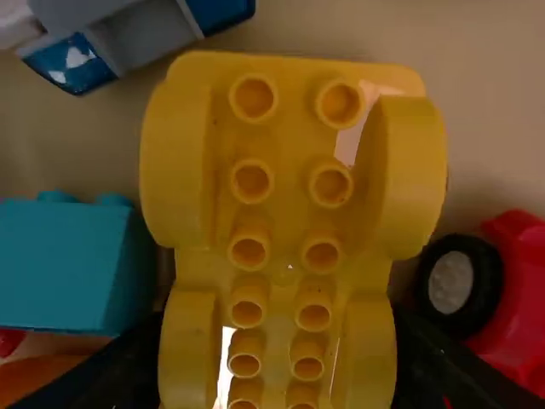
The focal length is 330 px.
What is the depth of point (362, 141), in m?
0.067
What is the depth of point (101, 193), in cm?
9.5
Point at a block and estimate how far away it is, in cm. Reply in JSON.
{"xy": [63, 265], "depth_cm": 7.7}
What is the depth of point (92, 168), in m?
0.093
